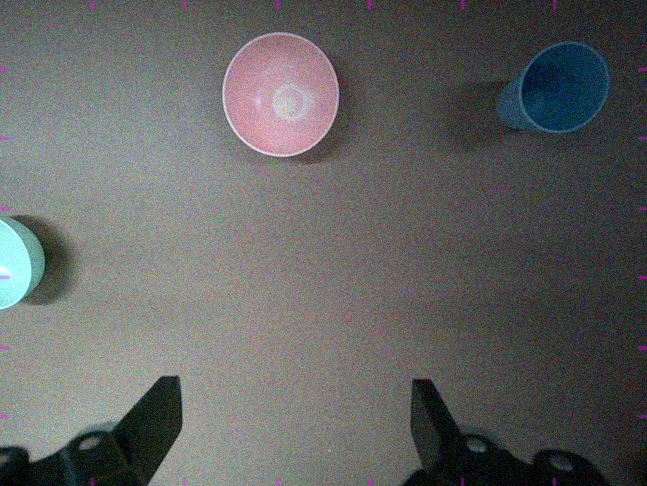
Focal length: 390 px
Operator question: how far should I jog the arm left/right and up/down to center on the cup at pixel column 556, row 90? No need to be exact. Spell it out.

Twenty-seven centimetres to the right, twenty centimetres up

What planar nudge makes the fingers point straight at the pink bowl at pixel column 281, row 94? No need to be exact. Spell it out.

Four centimetres to the left, twenty-one centimetres up

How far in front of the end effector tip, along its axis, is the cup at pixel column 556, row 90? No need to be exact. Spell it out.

Twenty-nine centimetres

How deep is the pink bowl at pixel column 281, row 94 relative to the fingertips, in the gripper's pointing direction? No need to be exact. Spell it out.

Thirty-five centimetres

